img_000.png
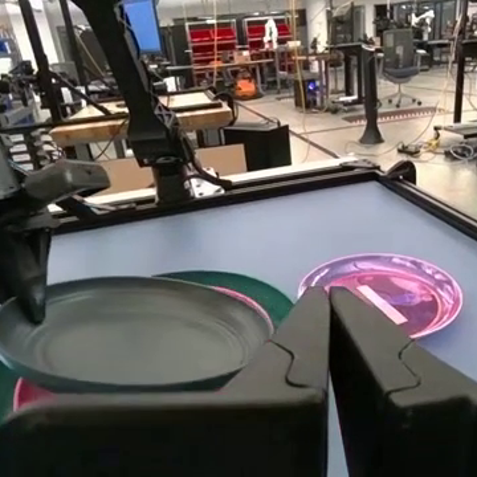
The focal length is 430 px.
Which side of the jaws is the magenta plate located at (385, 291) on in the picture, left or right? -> right
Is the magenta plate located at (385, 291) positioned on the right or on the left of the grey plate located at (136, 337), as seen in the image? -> right
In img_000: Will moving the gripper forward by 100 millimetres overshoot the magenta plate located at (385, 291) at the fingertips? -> no
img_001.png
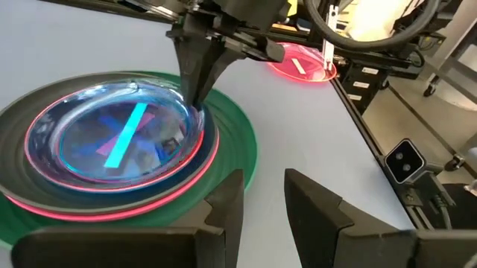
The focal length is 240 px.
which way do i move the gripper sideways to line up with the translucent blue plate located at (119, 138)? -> left
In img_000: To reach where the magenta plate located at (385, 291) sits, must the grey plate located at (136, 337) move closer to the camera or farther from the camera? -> farther
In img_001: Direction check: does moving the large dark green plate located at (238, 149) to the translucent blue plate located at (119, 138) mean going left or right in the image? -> left
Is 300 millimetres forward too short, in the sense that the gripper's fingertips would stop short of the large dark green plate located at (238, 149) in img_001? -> no
